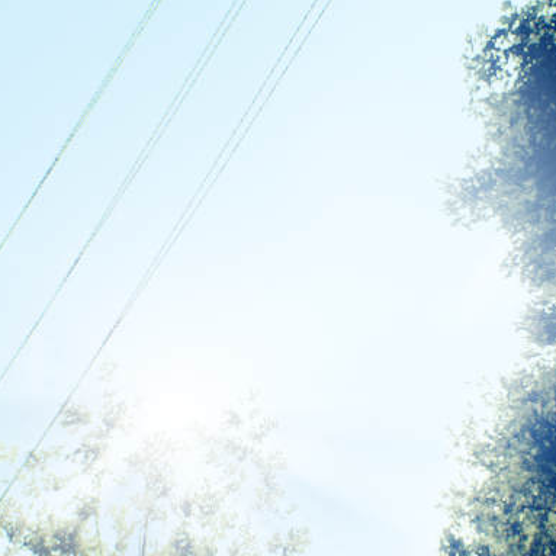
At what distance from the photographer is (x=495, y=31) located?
134 feet

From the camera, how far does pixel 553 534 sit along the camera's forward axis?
55.4 m

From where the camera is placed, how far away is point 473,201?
1787 inches

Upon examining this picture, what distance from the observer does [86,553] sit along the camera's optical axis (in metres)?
18.4

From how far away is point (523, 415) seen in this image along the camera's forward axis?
3763cm

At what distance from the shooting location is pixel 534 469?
37.2 m

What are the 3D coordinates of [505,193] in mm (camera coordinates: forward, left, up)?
(37862, -19262, 6890)

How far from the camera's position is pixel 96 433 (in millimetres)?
18510

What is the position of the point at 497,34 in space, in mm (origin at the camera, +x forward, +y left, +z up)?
(40922, -19669, 21416)

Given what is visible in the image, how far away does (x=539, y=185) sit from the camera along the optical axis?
41.6 m

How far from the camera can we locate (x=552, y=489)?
3839 cm

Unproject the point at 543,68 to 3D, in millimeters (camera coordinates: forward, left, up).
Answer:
(36418, -21398, 16518)
